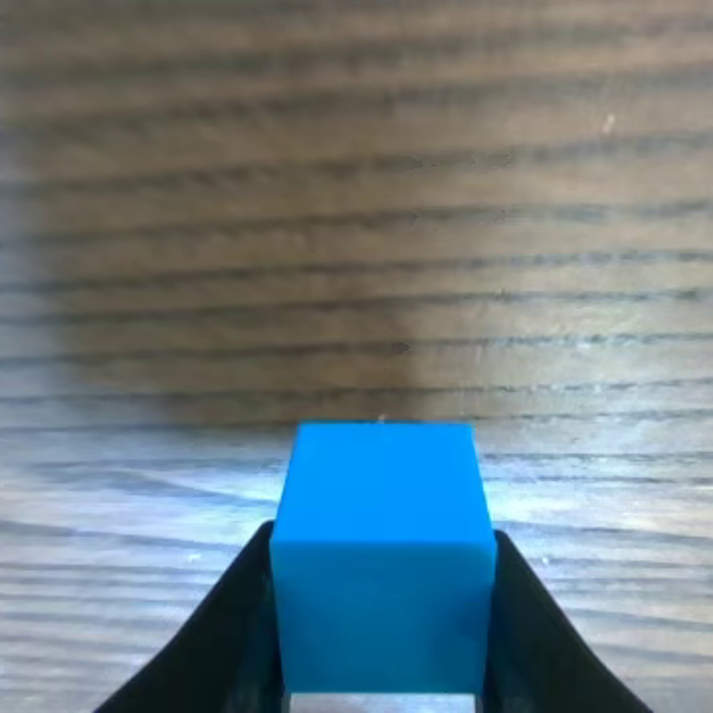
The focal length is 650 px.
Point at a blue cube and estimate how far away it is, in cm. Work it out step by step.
Location: (381, 541)
Edges: (272, 558), (494, 558)
Apparent size = 494 - 272 = 222 px
True size ≈ 2.6 cm
Distance = focal length * true size / apparent size = 650 * 2.6 / 222 = 7.6 cm
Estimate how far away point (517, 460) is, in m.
0.123
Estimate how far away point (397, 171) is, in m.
0.103
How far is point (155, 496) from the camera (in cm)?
12.3
